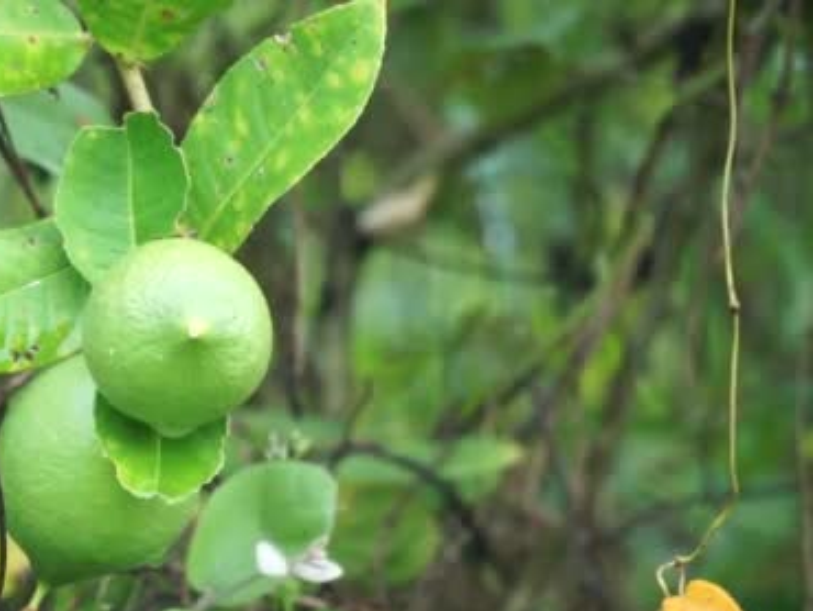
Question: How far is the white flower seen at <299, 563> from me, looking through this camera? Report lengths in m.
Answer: About 0.868 meters from the camera.

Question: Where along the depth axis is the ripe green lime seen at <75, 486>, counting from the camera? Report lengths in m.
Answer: Roughly 0.761 meters from the viewpoint.

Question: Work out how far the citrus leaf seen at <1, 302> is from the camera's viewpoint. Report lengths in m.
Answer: 0.774 meters from the camera.

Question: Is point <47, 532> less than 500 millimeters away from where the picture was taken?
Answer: No.

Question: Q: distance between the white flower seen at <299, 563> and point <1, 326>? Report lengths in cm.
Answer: The distance is about 14.3 centimeters.

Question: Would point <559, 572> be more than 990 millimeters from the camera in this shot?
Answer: Yes.

